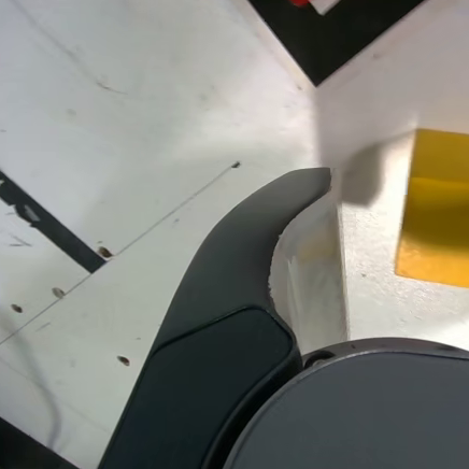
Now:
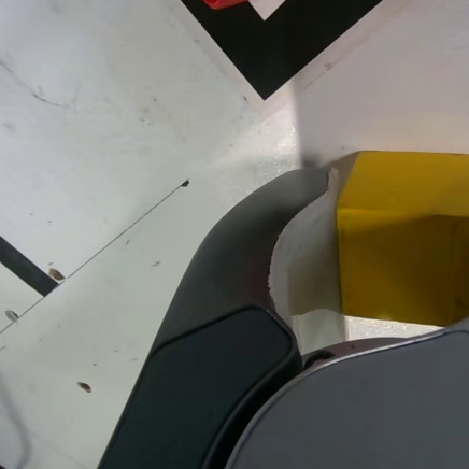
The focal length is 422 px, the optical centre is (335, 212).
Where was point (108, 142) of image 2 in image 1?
[165, 127]
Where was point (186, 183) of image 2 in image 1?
[237, 164]
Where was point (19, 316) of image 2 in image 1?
[66, 293]
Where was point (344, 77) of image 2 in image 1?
[392, 67]
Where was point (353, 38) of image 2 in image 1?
[402, 31]
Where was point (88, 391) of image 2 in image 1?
[127, 364]
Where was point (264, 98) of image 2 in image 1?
[316, 86]
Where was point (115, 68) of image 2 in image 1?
[177, 58]
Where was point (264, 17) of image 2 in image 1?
[321, 13]
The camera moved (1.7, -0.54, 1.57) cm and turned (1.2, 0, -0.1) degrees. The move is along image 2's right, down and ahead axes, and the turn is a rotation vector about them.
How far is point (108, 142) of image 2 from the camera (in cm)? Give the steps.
In image 1: (165, 127)
Lens distortion: small
With the camera's turn undone = (165, 127) rotated by (-1.2, 0, 0.1) degrees = (166, 136)
Shift in x = 166 − 108 = 58 px
Pixels from centre = 166 − 335 = -169 px
Depth = (focal length × move right − pixels from centre × move ahead) / shift = (422 × 1.7 − (-169) × 1.57) / 58 = (717.4 − (-265.33)) / 58 = 982.73 / 58 = 16.9 cm
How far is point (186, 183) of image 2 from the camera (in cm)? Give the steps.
In image 1: (237, 164)
Lens distortion: small
With the camera's turn undone = (237, 164) rotated by (-1.2, 0, 0.1) degrees = (237, 173)
Shift in x = 237 − 186 = 51 px
Pixels from centre = 237 − 335 = -98 px
Depth = (focal length × move right − pixels from centre × move ahead) / shift = (422 × 1.7 − (-98) × 1.57) / 51 = (717.4 − (-153.86)) / 51 = 871.26 / 51 = 17.1 cm
